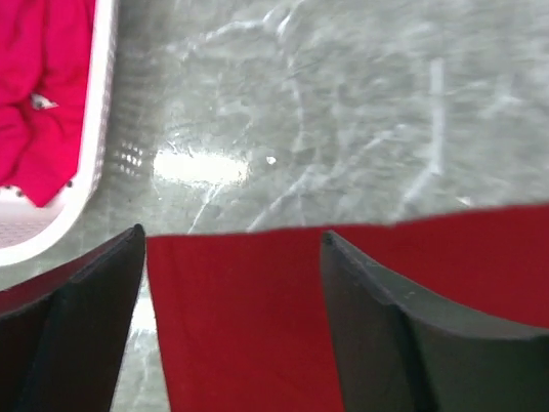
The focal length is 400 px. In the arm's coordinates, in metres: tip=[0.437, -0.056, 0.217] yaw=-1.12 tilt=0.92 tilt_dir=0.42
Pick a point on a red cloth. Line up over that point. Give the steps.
Red cloth: at (8, 8)
Going straight down, the gripper lands at: (234, 221)
Gap right in the picture ≈ -0.175 m
Gap up in the picture ≈ 0.164 m
Picture right, in the arm's axes = (cos(yaw), sin(yaw)) = (cos(-1.12), sin(-1.12)) = (0.436, -0.900)
Picture up, in the arm's axes = (-sin(yaw), cos(yaw)) = (0.900, 0.436)
Move = gap right × picture right + gap up × picture up = -0.175 × (0.436, -0.900) + 0.164 × (0.900, 0.436) = (0.071, 0.229) m
New position = tip + move = (0.437, -0.056) + (0.071, 0.229) = (0.508, 0.173) m
Distance to move = √(0.071² + 0.229²) = 0.240 m
Lined up before the move (within 0.02 m)? 0.240 ≥ 0.02, so no
